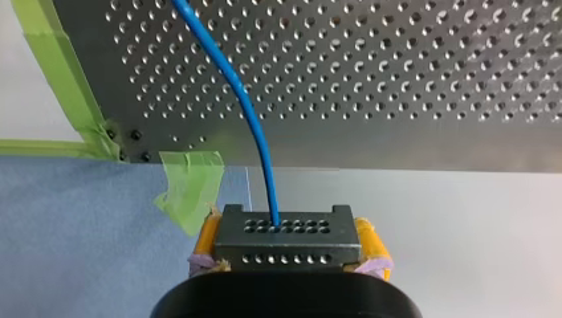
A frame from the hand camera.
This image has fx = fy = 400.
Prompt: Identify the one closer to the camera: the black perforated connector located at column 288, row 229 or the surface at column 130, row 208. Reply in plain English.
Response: The black perforated connector located at column 288, row 229 is the nearer one.

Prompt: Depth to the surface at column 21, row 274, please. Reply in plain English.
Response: 61.2 cm.

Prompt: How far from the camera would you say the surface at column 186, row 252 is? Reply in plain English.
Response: The camera is 59.0 cm from the surface at column 186, row 252.

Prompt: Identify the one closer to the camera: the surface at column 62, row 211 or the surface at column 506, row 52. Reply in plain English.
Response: The surface at column 506, row 52, by the look of it.

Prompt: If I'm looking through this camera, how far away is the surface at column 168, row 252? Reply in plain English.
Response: The camera is 59.1 cm from the surface at column 168, row 252.

